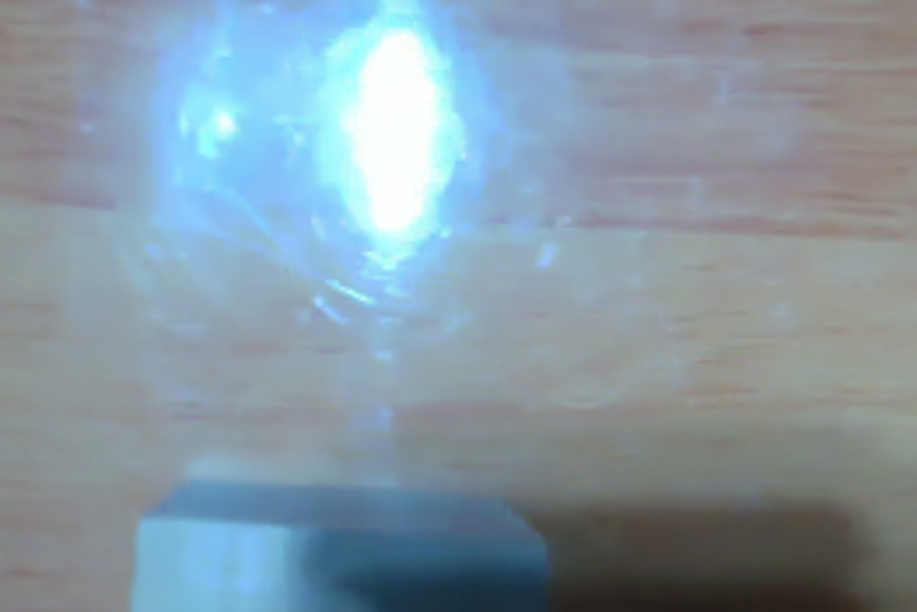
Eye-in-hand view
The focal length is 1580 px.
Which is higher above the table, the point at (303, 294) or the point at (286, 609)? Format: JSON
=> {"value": "point at (286, 609)"}
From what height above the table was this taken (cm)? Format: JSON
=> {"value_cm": 27.6}
